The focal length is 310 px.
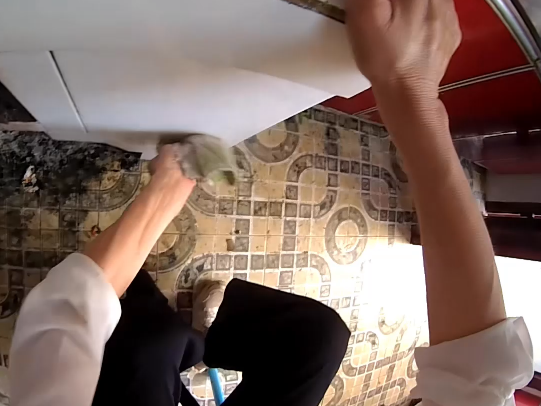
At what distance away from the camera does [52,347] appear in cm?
19.9

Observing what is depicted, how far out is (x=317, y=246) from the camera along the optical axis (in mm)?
954

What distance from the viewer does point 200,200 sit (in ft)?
2.56

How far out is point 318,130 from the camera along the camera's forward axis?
37.77 inches

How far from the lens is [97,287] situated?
10.24 inches

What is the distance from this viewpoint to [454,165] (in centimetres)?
16.9

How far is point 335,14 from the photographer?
0.15 meters

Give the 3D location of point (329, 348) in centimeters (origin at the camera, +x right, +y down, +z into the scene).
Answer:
(9.2, 20.7, 40.8)

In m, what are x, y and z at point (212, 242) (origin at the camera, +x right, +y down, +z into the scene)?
(-0.150, 0.103, 0.791)

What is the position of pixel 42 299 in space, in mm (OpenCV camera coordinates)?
(-211, 91, 222)

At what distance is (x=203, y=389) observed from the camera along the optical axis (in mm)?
772

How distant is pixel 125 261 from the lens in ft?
1.03
